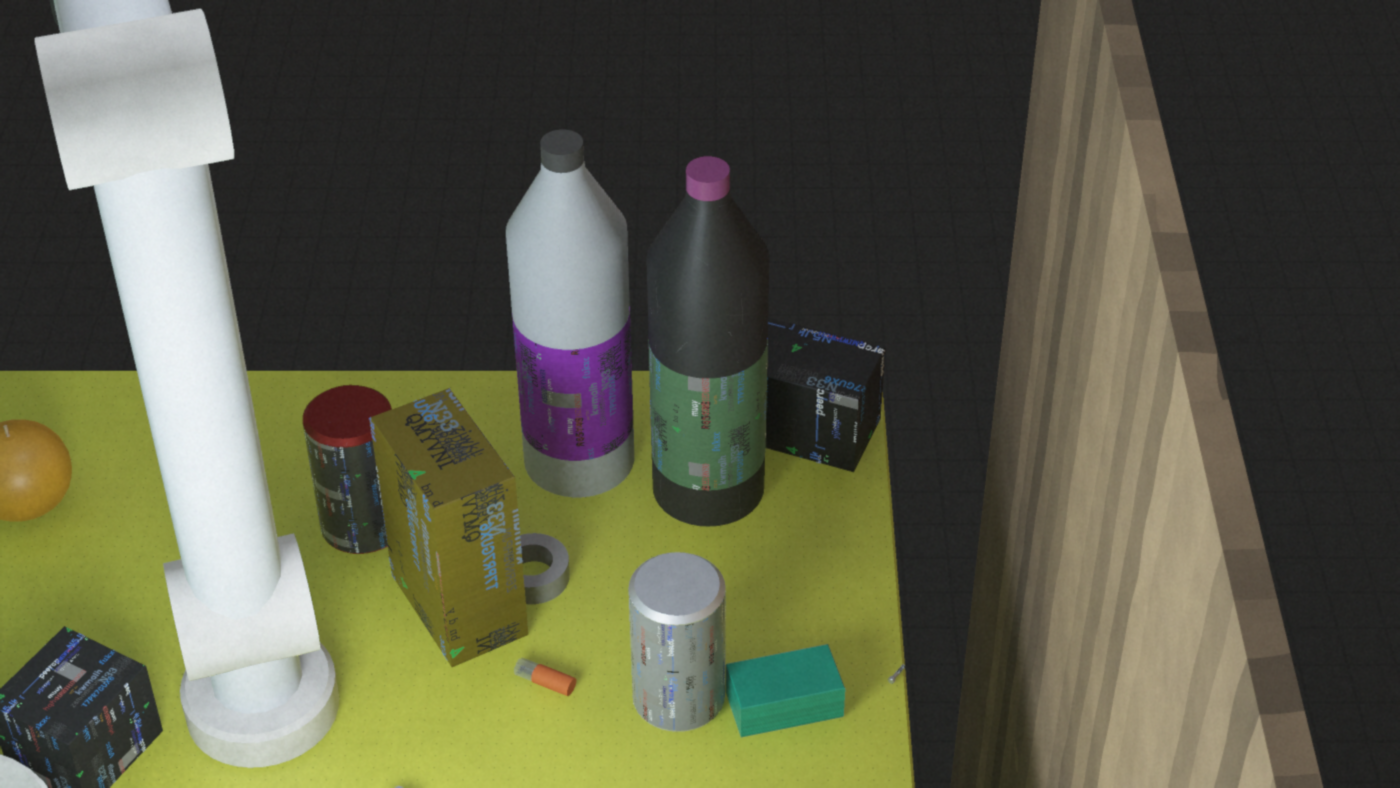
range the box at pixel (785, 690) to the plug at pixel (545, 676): 0.6ft
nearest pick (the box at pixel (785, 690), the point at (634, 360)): The box at pixel (785, 690)
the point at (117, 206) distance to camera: 4.1ft
